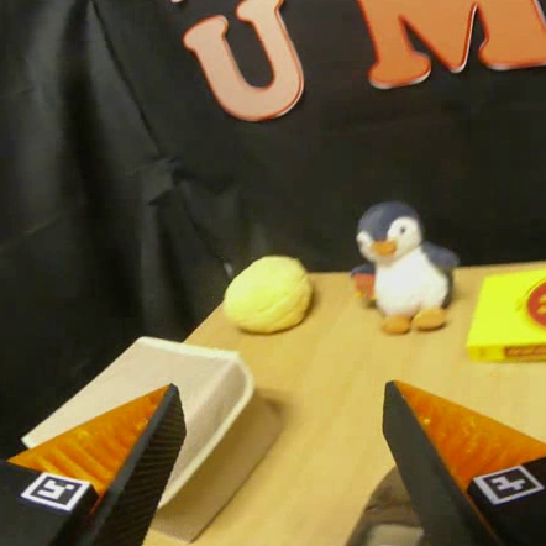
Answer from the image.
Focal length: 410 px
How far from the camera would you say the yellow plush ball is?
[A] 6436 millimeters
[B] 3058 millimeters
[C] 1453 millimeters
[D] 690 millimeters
D
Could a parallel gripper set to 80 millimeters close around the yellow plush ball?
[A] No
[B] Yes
A
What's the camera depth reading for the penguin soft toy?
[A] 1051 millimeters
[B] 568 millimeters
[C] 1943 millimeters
B
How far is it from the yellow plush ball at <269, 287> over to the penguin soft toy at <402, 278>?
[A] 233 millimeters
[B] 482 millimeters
A
